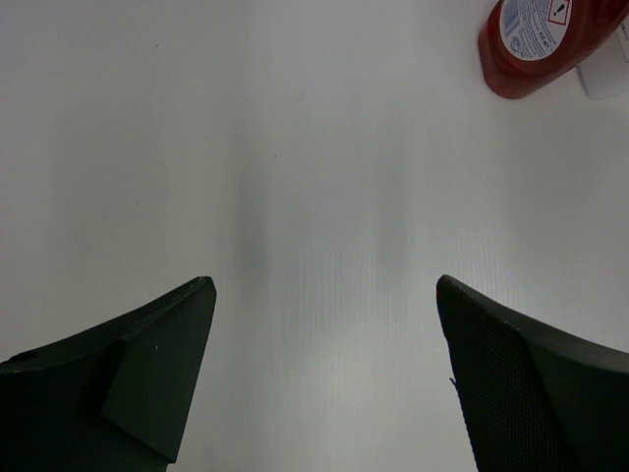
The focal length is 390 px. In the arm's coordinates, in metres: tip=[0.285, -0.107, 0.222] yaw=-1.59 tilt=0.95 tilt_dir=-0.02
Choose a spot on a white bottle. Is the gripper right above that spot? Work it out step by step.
White bottle: at (603, 71)
Where the gripper would land: (324, 274)
Gap right in the picture ~ 0.251 m
Gap up in the picture ~ 0.180 m
Picture right, in the arm's axes = (cos(yaw), sin(yaw)) = (cos(-1.59), sin(-1.59)) = (-0.019, -1.000)
Picture up, in the arm's axes = (-sin(yaw), cos(yaw)) = (1.000, -0.019)
Move = gap right * picture right + gap up * picture up = 0.251 * (-0.019, -1.000) + 0.180 * (1.000, -0.019) = (0.175, -0.254) m
New position = tip + move = (0.285, -0.107) + (0.175, -0.254) = (0.460, -0.361) m
Length of the move = sqrt(0.175**2 + (-0.254)**2) = 0.308 m
Lined up (within 0.02 m)? 0.308 >= 0.02, so no
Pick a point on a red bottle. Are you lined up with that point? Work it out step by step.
Red bottle: at (532, 39)
Where the gripper would land: (324, 274)
Gap right in the picture ~ 0.156 m
Gap up in the picture ~ 0.174 m
Picture right, in the arm's axes = (cos(yaw), sin(yaw)) = (cos(-1.59), sin(-1.59)) = (-0.019, -1.000)
Picture up, in the arm's axes = (-sin(yaw), cos(yaw)) = (1.000, -0.019)
Move = gap right * picture right + gap up * picture up = 0.156 * (-0.019, -1.000) + 0.174 * (1.000, -0.019) = (0.171, -0.159) m
New position = tip + move = (0.285, -0.107) + (0.171, -0.159) = (0.456, -0.266) m
Length of the move = sqrt(0.171**2 + (-0.159)**2) = 0.233 m
Lined up (within 0.02 m)? 0.233 >= 0.02, so no
